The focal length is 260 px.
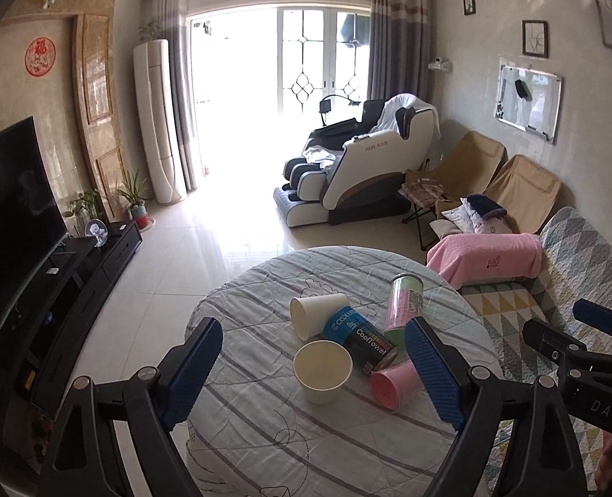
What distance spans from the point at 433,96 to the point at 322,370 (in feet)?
9.619

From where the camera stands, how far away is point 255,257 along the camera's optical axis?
5.747 ft

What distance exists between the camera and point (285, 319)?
1.510 ft

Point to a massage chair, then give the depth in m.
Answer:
(359, 169), 1.769 m

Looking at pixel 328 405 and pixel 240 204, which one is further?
pixel 240 204

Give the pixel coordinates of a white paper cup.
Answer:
(322, 371)

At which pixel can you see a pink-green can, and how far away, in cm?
(403,308), 39.8 cm

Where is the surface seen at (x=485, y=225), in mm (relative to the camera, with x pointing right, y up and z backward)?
(982, 125, -1168)

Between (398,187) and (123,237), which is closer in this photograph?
(123,237)

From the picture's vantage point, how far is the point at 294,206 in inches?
75.95

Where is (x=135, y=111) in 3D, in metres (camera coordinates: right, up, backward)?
(-1.746, 1.389, -1.944)

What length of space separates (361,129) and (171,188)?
6.503 feet

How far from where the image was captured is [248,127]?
2905mm

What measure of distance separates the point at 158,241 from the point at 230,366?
6.178ft

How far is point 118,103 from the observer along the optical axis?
163.4 centimetres

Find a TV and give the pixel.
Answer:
(14, 207)

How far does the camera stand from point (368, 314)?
465mm

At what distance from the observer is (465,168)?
67.53 inches

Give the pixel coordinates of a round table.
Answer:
(317,447)

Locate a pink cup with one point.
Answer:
[395, 383]

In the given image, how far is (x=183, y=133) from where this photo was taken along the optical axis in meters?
2.347

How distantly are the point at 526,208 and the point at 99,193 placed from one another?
9.773ft

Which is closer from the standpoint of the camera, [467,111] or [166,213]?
[467,111]
